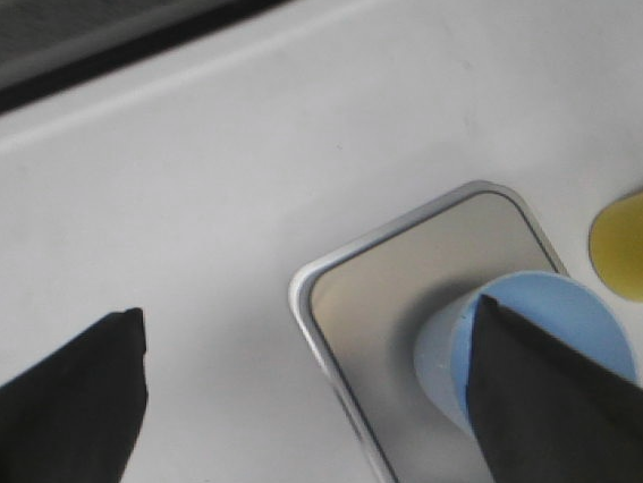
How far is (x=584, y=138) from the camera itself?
0.37 meters

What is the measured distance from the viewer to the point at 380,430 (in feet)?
0.95

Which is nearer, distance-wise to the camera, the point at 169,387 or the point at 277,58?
the point at 169,387

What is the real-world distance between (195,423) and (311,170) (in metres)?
0.16

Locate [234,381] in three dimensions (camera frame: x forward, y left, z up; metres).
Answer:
(0.317, 0.049, -0.079)

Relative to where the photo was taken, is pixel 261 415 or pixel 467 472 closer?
pixel 467 472

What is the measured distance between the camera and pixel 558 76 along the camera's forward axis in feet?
1.22

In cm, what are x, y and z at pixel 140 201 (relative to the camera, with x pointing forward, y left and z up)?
(32.6, 10.7, 2.4)

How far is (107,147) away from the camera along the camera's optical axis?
1.078 feet

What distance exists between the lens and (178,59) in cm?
34.3

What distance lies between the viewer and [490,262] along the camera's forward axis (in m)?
0.31

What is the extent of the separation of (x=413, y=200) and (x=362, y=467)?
0.515 feet

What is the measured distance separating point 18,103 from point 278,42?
0.528 feet

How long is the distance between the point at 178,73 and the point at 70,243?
0.12 metres

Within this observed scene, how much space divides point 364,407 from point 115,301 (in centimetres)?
15.0

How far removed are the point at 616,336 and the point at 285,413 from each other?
0.575 feet

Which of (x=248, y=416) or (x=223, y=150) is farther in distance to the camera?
(x=223, y=150)

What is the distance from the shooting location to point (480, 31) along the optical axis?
37.0 cm

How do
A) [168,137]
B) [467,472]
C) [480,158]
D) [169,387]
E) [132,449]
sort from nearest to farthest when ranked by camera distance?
1. [132,449]
2. [467,472]
3. [169,387]
4. [168,137]
5. [480,158]

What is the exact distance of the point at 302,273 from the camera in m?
0.31

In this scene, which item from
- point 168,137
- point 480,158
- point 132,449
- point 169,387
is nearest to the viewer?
point 132,449

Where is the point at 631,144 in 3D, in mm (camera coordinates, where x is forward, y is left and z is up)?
(369, -202, 64)

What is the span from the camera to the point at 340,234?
335 millimetres
